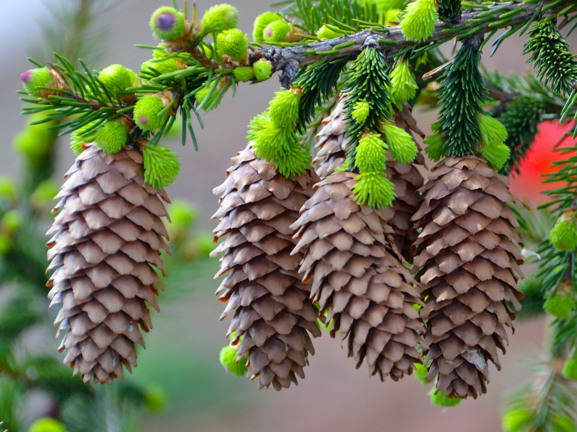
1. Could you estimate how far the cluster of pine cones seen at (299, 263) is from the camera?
Around 34.5 cm.
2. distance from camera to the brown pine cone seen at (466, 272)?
Close to 33.2 cm.
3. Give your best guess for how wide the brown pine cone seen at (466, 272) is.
It measures about 4.3 cm.
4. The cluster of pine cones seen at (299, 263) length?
Probably 19.7 cm.
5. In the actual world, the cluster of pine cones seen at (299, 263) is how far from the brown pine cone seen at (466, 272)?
Roughly 7.0 cm in a straight line.
